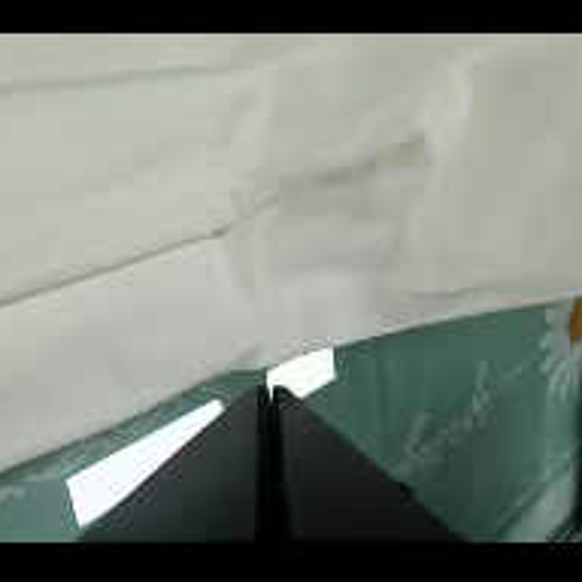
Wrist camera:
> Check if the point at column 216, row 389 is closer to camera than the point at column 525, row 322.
Yep
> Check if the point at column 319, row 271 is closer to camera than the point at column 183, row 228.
Nope
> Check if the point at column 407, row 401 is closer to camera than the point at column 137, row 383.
Nope
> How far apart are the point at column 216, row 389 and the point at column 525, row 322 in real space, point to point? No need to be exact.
26cm
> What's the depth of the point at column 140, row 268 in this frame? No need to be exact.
26cm
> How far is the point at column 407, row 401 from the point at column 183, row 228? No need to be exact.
19cm
